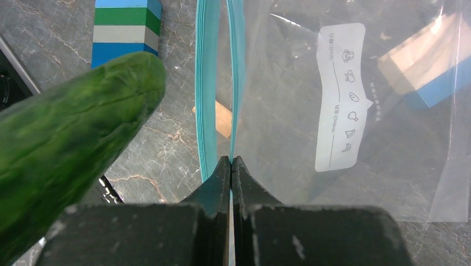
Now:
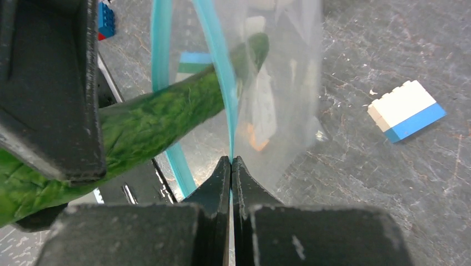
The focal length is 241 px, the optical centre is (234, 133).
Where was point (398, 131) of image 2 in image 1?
[425, 95]
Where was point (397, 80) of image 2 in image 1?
[422, 14]
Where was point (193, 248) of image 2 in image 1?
on the gripper
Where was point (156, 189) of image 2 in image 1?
[98, 194]
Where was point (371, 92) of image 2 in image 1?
[383, 37]
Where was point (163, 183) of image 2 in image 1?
[105, 186]
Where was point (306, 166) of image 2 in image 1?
[294, 150]
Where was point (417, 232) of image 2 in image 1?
[439, 224]
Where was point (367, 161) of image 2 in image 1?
[377, 138]
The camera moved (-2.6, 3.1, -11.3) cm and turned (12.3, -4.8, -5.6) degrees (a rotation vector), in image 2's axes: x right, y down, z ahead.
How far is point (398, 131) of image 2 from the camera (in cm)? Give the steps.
Match in image 1: (425, 95)
Lens distortion: small
Corrected for the turn = (425, 95) rotated by (-12.3, 4.8, 5.6) degrees = (460, 167)
Shift in x = 460 − 398 = 62 px
Pixels from centre = 460 − 234 = 226 px
Depth = (focal length × move right − pixels from centre × move ahead) / shift = (241 × (-2.6) − 226 × (-11.3)) / 62 = (-626.6 − (-2553.8)) / 62 = 1927.2 / 62 = 31.1 cm
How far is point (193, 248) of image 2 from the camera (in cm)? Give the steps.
Match in image 1: it moves with the camera, so can't triangulate
Depth ≈ 3.2 cm
